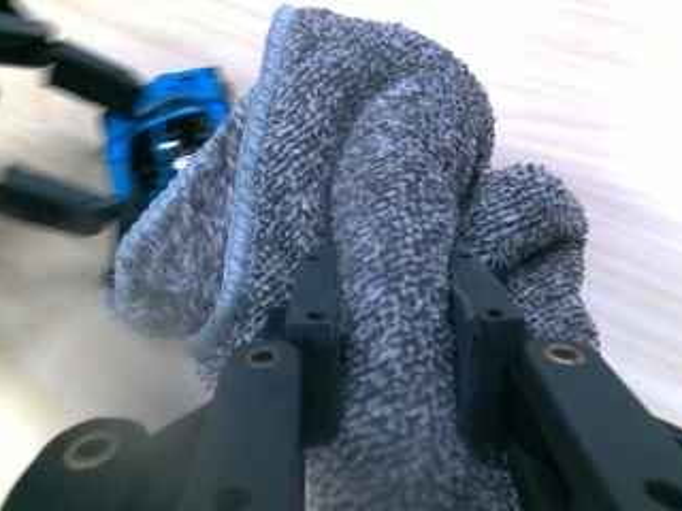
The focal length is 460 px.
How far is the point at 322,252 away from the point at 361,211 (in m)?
0.010

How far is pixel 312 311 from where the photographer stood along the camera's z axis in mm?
67

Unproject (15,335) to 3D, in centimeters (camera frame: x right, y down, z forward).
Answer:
(-14.4, 3.5, 20.5)

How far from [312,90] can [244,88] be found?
0.188 metres

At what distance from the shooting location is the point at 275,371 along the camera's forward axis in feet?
0.202

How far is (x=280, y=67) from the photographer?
0.313 feet

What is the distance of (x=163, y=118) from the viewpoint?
22.0 cm

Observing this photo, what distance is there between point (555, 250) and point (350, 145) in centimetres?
5.1

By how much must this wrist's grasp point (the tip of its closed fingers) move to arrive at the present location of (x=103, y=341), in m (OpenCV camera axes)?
(-0.110, 0.030, 0.084)

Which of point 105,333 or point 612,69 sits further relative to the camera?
point 612,69

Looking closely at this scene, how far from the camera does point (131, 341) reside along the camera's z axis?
0.639ft

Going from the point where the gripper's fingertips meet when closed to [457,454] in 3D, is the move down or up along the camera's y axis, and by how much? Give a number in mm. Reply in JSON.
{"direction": "down", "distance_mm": 24}

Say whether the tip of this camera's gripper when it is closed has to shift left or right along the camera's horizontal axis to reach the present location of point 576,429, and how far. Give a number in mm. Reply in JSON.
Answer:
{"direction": "right", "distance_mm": 17}

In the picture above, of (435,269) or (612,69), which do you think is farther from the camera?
(612,69)

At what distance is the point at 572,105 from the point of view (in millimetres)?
223

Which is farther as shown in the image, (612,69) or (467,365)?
(612,69)

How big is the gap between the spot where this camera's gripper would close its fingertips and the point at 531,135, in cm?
14.6

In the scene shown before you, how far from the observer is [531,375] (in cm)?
6.3

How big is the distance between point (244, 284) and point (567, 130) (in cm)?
19.0

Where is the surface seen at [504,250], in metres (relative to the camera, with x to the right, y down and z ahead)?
(0.035, -0.001, 0.098)

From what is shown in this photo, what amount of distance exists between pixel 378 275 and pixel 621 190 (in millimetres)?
167

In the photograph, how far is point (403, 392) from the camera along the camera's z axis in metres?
0.069

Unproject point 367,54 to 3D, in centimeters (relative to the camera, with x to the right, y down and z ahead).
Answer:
(0.6, -4.3, 9.9)

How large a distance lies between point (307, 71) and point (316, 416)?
0.219 feet

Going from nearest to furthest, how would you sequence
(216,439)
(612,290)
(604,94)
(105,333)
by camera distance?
(216,439), (612,290), (105,333), (604,94)

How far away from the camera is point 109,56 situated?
11.82 inches

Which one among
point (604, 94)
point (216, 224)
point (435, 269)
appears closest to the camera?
point (435, 269)
